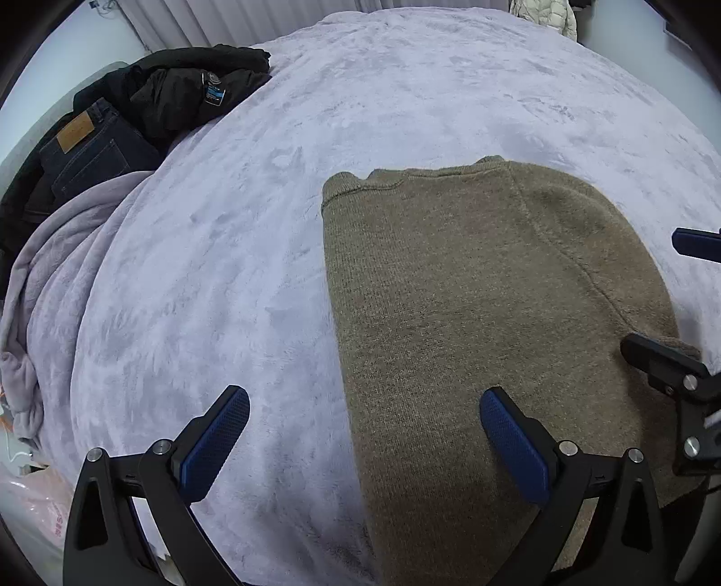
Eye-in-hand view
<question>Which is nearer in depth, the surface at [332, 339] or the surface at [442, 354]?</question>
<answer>The surface at [442, 354]</answer>
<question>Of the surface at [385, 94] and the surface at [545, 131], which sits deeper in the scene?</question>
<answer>The surface at [385, 94]</answer>
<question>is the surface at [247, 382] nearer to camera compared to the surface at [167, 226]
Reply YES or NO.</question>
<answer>YES</answer>
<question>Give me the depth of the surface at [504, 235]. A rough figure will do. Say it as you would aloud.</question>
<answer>Six inches</answer>
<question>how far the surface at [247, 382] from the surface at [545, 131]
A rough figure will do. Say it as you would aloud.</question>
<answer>Fifteen inches</answer>
